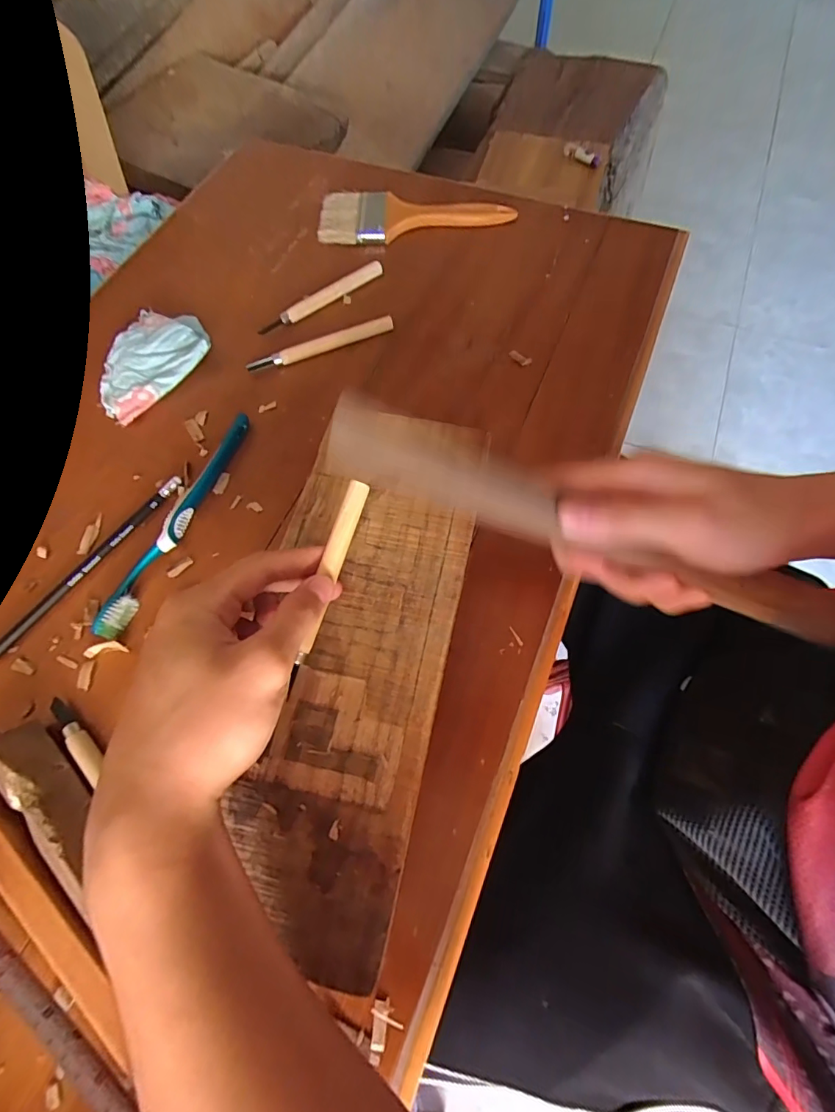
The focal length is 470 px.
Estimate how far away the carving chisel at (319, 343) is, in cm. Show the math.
Edge pixels: (248, 370), (393, 321)
Physical size across the line of sight: about 13.0 cm
Size in pixels = sqrt((393 - 248)^2 + (370 - 321)^2) = 153 px
Distance from the camera = focal length * physical size / size in pixels = 470 * 13.0 / 153 = 39.9 cm
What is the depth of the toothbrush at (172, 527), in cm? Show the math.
Edge pixels: (247, 416), (100, 639)
Physical size across the line of sight: about 19.3 cm
Size in pixels = sqrt((247 - 100)^2 + (639 - 416)^2) = 267 px
Distance from the camera = focal length * physical size / size in pixels = 470 * 19.3 / 267 = 34.0 cm
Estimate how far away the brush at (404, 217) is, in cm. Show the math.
Edge pixels: (319, 218), (517, 218)
Physical size across the line of sight: about 19.5 cm
Size in pixels = 517 - 319 = 198 px
Distance from the camera = focal length * physical size / size in pixels = 470 * 19.5 / 198 = 46.3 cm
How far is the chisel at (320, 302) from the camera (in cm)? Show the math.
Edge pixels: (259, 333), (383, 266)
Physical size across the line of sight: about 12.7 cm
Size in pixels = sqrt((383 - 259)^2 + (333 - 266)^2) = 141 px
Distance from the camera = focal length * physical size / size in pixels = 470 * 12.7 / 141 = 42.3 cm
